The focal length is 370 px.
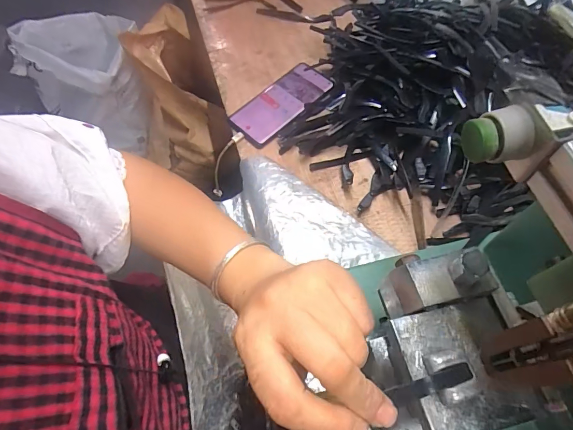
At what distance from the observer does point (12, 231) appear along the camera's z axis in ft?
0.771

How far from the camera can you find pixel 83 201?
0.295m

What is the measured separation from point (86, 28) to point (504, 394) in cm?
132.5

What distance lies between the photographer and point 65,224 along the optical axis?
0.272 m

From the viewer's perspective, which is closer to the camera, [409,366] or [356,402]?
[356,402]

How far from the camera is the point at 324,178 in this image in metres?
0.532

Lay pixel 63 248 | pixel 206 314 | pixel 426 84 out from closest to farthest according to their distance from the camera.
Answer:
pixel 63 248, pixel 206 314, pixel 426 84

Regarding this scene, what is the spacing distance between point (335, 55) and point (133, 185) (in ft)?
1.238

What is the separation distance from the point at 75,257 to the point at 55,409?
10.3 cm

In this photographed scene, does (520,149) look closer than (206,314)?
Yes

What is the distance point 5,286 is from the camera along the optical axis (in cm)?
21.9

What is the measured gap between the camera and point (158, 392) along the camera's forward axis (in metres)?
0.331

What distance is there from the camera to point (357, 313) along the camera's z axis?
0.210 metres

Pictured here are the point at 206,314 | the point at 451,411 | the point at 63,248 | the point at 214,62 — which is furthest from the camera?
the point at 214,62

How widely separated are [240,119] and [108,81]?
0.637m

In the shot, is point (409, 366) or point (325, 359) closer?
point (325, 359)

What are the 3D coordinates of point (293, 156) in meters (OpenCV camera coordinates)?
(0.010, -0.088, 0.552)

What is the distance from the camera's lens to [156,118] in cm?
106.7

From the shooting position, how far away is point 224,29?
2.210ft

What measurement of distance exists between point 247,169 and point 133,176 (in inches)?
7.91

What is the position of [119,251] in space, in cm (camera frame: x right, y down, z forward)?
(-15.0, 3.3, 33.4)

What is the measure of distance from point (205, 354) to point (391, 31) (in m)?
0.532

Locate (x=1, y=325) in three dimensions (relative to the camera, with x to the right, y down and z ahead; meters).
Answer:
(-0.164, 0.063, 0.213)
